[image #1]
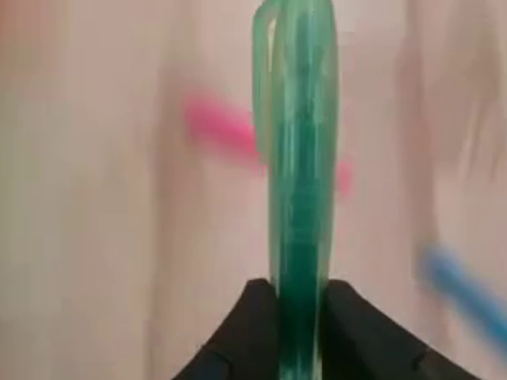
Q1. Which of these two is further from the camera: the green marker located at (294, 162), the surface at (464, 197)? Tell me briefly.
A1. That's the surface at (464, 197).

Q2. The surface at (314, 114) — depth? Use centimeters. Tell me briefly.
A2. 9.5 centimetres.

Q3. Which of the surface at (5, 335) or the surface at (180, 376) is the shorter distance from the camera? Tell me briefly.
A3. The surface at (180, 376), I think.

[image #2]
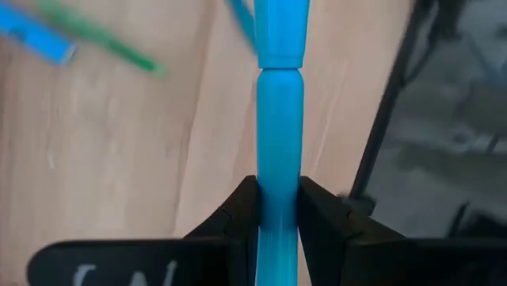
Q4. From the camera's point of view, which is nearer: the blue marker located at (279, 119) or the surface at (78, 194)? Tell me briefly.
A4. The blue marker located at (279, 119) is closest.

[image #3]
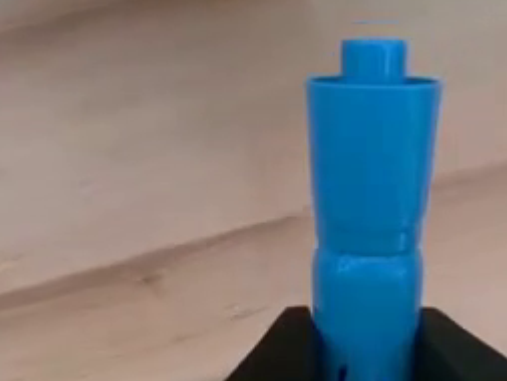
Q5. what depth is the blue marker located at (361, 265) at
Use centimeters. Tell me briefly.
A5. That's 8.9 centimetres.

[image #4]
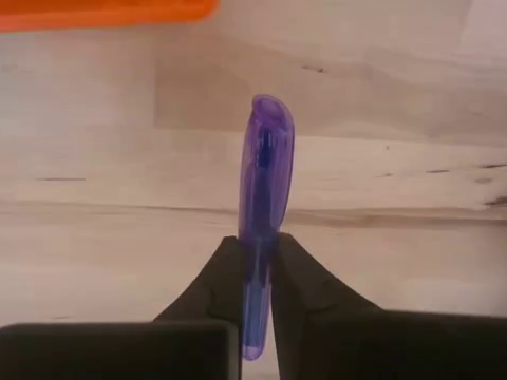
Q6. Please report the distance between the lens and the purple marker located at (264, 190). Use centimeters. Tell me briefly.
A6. 9.7 centimetres from the camera.

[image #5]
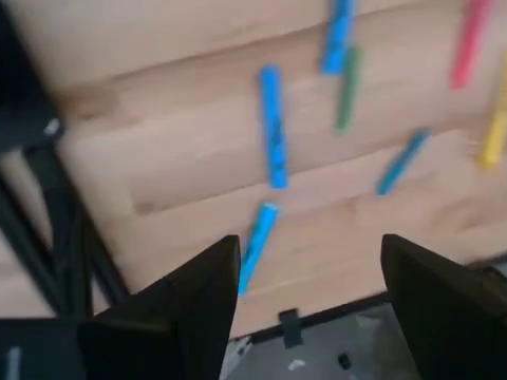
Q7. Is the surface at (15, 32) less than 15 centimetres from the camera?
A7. no

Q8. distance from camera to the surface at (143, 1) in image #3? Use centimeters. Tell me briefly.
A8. I'd estimate 19.9 centimetres.

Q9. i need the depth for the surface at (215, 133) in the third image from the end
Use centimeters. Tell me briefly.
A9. The depth is 21.1 centimetres.

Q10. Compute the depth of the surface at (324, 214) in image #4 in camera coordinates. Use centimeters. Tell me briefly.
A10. About 20.9 centimetres from the camera.

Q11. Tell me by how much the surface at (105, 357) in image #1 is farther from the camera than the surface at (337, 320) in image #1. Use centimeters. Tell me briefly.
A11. 14.3 centimetres behind.

